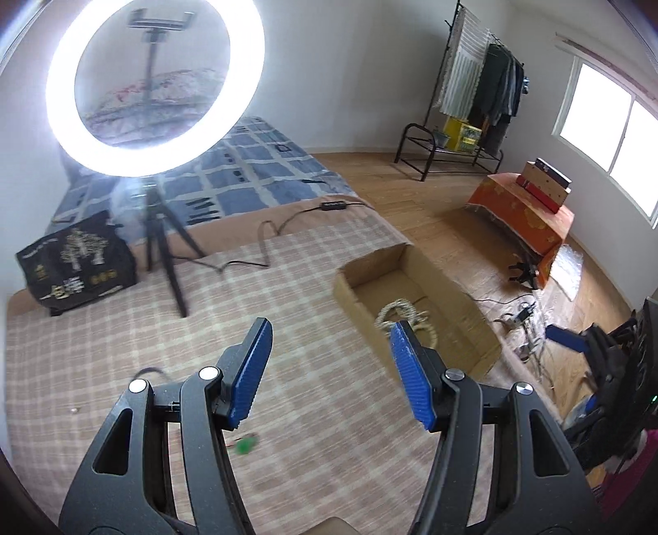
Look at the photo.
| 3D dist point (380, 396) to point (276, 398) (millimetres) | 138 |
| camera-to-point (454, 243) distance (millimetres) | 1218 |
| more distant of point (360, 287) / point (276, 398) | point (360, 287) |
| distance camera to point (439, 156) (millimetres) | 2169 |
| camera distance difference point (435, 279) vs point (380, 396) (millimetres) | 120 |
